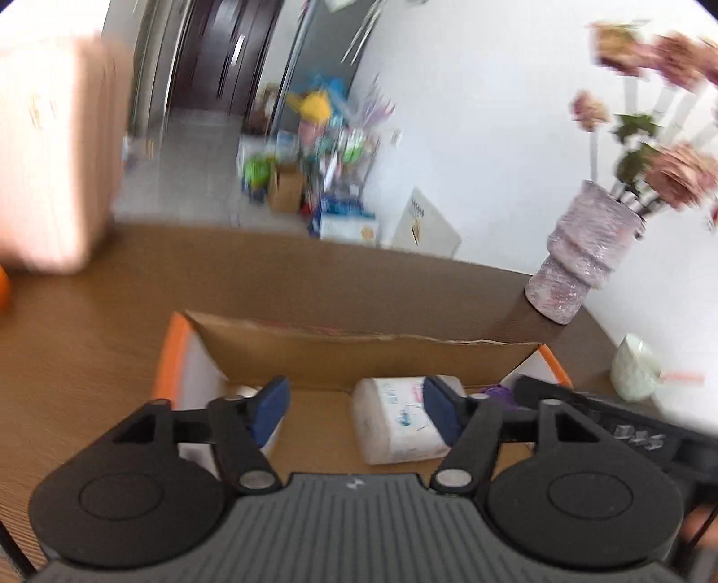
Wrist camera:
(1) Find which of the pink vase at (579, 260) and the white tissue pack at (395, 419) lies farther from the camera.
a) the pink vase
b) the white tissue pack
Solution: a
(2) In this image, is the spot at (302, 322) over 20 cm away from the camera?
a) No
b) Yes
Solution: b
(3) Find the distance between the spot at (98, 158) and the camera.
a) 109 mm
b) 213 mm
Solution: b
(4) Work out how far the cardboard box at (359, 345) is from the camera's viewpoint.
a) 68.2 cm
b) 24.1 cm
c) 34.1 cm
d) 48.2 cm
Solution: b
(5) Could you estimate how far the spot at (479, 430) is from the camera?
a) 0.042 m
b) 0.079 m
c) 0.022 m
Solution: b
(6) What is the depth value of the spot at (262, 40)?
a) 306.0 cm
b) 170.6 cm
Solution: a
